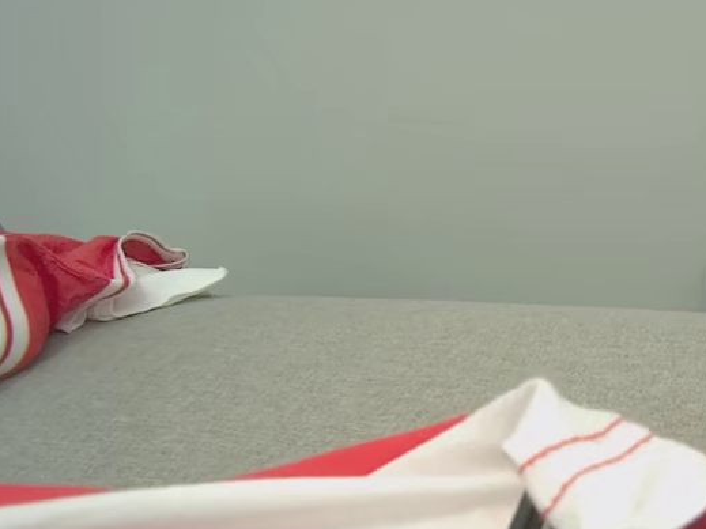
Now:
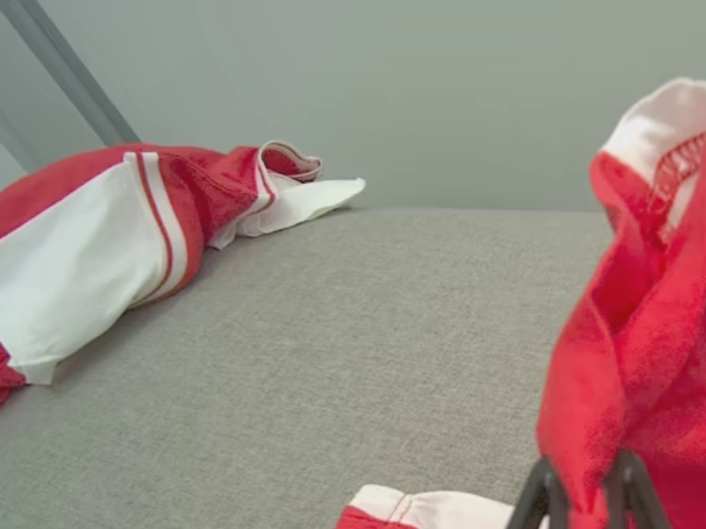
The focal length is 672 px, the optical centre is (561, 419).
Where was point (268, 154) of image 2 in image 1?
[129, 243]
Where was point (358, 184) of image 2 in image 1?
[219, 272]
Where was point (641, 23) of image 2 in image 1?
[502, 139]
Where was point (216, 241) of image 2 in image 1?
[64, 324]
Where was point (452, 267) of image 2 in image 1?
[302, 346]
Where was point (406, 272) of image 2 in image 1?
[255, 352]
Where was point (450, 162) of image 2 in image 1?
[328, 260]
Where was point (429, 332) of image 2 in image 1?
[270, 406]
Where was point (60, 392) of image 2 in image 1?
out of view
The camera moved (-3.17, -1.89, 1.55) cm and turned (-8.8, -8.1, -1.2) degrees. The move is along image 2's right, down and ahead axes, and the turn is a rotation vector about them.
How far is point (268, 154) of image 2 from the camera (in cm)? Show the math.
Same point in image 1: (129, 243)
Lens distortion: too large to triangulate
Estimated depth ≈ 51.3 cm
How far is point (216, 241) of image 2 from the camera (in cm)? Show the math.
Same point in image 1: (64, 324)
Lens distortion: too large to triangulate
Estimated depth ≈ 45.6 cm
